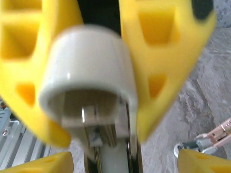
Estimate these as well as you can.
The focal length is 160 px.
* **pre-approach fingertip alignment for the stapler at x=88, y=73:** 0.01 m left, then 0.06 m up
